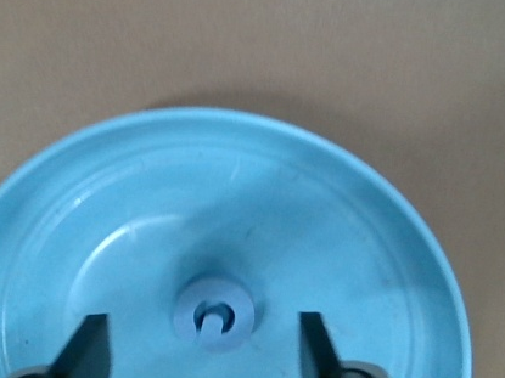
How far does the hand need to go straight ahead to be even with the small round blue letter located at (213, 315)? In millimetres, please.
Looking down the gripper's axis, the fingertips are behind the small round blue letter located at (213, 315) by 22 mm.
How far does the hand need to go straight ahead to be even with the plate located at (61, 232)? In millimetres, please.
Looking down the gripper's axis, the fingertips are behind the plate located at (61, 232) by 23 mm.
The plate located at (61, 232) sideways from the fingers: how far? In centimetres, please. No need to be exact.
Lining my fingers up with the plate located at (61, 232) takes a sideways move of 6 cm left.
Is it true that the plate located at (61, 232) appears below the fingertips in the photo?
No.
